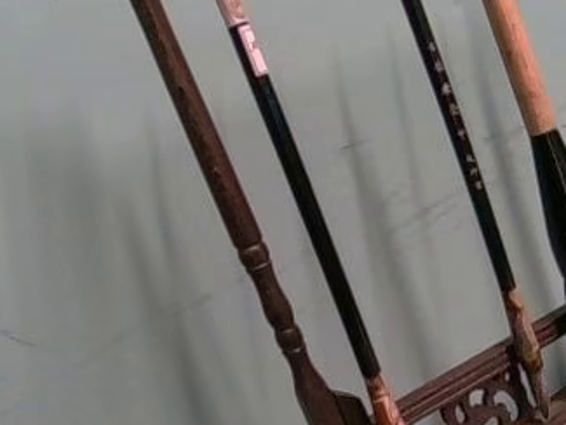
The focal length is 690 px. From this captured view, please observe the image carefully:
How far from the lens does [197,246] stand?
35.4 centimetres

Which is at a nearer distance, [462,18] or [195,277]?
[195,277]

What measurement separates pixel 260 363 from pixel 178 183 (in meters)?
0.10

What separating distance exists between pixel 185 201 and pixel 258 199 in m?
0.04

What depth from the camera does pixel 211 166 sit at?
24.7cm

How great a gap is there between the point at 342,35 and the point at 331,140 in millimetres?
56

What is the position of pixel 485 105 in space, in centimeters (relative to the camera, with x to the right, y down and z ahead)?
(11.9, -6.3, 41.6)

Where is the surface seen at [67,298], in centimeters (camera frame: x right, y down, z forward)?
(-10.6, 4.2, 33.3)

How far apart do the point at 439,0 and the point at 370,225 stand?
0.441 feet

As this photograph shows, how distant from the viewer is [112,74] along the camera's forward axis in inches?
13.45

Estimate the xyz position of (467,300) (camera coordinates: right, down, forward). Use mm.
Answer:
(110, 53, 408)

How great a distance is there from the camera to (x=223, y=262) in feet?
1.18

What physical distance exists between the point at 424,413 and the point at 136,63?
0.701 feet

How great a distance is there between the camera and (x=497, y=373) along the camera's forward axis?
294 millimetres

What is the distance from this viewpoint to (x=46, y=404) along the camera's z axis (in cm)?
32.8

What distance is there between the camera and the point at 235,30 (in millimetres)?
262

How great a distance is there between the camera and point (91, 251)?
337mm

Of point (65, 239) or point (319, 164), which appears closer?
point (65, 239)

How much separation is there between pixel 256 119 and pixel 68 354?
0.501 ft

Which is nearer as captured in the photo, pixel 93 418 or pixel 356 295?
pixel 93 418

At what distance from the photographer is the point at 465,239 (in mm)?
409
